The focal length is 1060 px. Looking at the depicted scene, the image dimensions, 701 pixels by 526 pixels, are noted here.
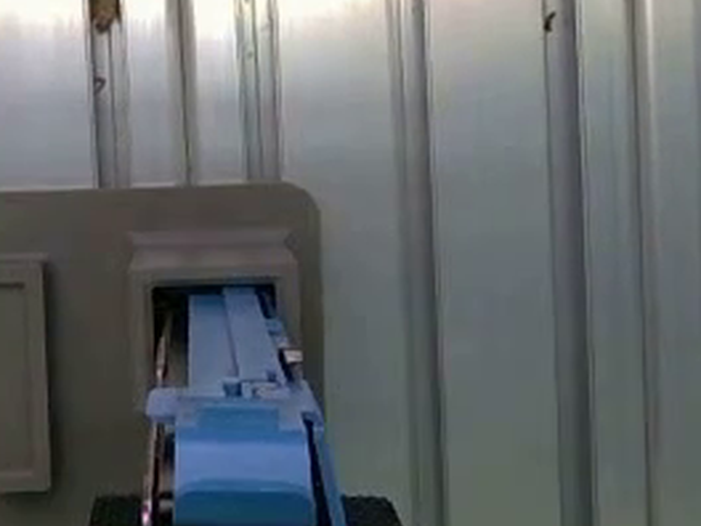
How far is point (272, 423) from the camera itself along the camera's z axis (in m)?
0.137

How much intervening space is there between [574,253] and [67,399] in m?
0.141

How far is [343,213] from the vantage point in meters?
0.287

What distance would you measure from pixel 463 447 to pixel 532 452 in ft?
0.061

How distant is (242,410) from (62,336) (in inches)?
5.63

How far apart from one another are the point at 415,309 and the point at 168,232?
71 mm

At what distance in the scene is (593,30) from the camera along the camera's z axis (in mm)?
290

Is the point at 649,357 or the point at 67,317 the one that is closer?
the point at 67,317

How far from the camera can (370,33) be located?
11.06 inches

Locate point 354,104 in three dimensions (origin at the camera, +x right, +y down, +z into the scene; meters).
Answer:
(0.001, -0.042, 0.283)

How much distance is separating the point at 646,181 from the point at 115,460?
0.522ft

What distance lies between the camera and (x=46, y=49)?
0.884 feet

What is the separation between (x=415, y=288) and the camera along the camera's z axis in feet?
0.964

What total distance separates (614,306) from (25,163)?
163mm

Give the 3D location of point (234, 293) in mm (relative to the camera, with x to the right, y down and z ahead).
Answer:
(-25, 6, 227)

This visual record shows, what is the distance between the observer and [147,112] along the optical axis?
276 millimetres

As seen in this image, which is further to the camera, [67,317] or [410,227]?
[410,227]

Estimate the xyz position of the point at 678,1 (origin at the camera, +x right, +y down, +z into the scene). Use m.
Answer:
(0.086, -0.070, 0.291)

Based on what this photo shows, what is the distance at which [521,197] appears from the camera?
0.293m

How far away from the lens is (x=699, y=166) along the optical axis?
29.8 cm
